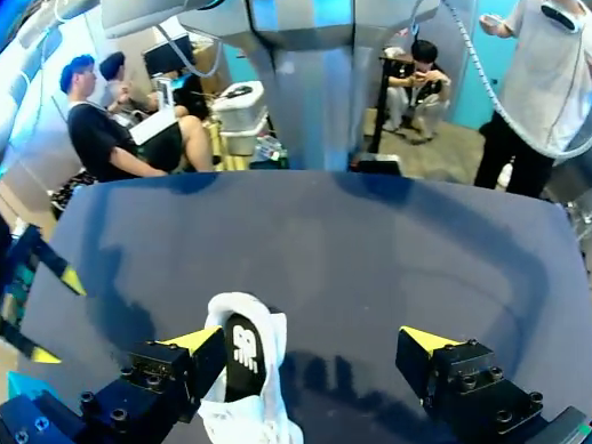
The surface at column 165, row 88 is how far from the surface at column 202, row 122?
approx. 131.9 centimetres

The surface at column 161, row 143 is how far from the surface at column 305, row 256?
approx. 112.9 centimetres

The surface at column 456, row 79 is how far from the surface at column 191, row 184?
approx. 229.9 centimetres

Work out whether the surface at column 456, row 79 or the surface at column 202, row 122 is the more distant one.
the surface at column 202, row 122

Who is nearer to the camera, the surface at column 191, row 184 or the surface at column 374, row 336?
the surface at column 374, row 336

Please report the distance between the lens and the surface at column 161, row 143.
approx. 110.0 centimetres

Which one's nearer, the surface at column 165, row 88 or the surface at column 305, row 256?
the surface at column 305, row 256

